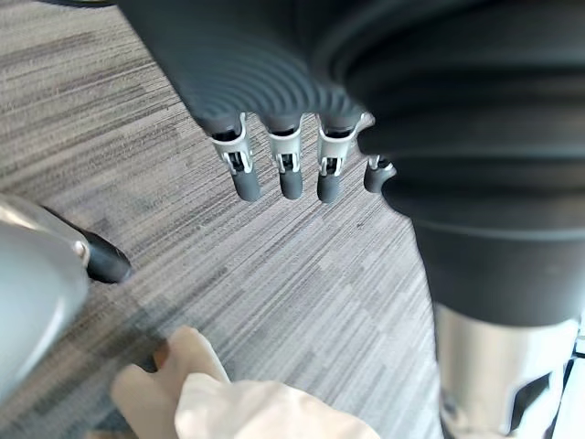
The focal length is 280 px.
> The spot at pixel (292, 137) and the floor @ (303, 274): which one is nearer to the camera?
spot at pixel (292, 137)
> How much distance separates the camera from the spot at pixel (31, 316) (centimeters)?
19.7
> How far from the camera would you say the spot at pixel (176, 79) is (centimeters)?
7.7
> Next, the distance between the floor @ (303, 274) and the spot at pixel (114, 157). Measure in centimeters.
46.6
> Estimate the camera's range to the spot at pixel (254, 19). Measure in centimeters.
5.9
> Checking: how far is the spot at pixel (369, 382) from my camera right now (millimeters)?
786
